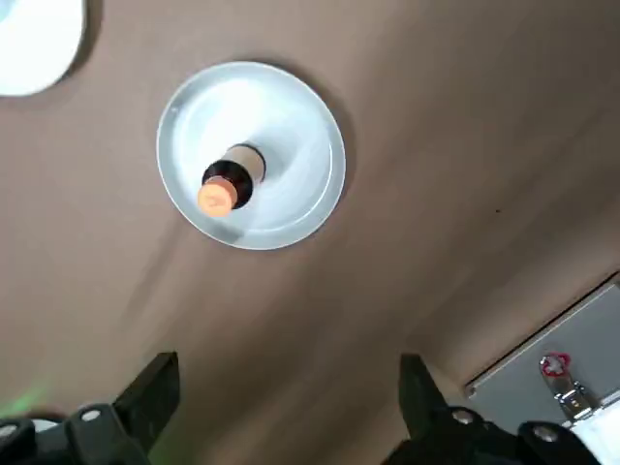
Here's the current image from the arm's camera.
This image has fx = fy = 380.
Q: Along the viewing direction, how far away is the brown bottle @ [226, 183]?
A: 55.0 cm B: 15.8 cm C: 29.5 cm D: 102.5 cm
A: C
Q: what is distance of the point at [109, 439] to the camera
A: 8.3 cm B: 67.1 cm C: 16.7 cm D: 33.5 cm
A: A
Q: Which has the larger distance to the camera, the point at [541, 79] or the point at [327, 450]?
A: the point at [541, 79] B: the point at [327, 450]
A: B
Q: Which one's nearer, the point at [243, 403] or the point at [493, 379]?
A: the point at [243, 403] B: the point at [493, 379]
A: B
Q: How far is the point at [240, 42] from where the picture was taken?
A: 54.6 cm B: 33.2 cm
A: B
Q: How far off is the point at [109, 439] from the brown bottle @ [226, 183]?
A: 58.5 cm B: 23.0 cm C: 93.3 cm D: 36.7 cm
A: B
